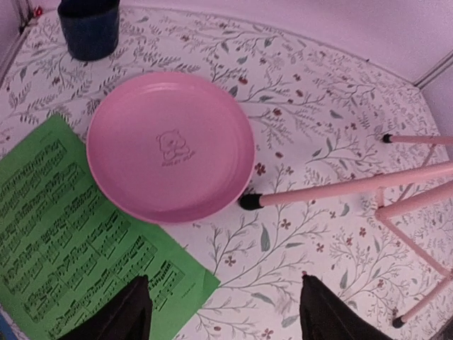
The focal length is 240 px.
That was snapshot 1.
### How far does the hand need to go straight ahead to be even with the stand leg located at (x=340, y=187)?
12.4cm

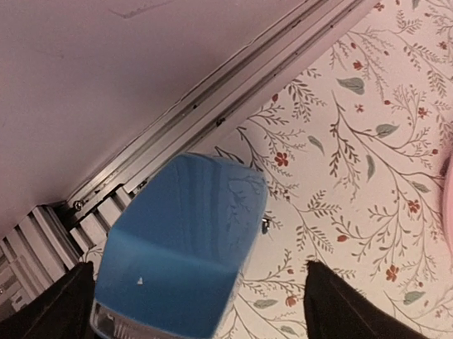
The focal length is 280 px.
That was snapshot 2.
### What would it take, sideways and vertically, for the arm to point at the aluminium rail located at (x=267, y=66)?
7.6cm to the right and 2.8cm up

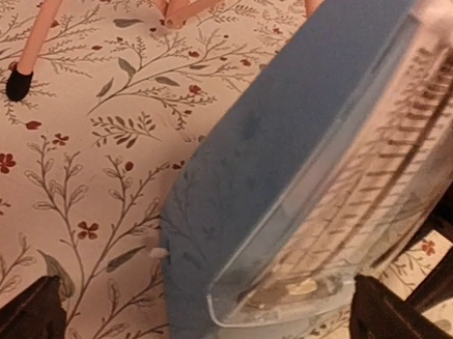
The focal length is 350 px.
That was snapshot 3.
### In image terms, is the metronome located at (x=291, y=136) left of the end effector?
no

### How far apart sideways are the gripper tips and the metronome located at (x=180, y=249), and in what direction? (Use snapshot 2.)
0.5cm to the left

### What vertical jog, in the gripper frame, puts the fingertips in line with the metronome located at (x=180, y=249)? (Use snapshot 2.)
2.9cm up

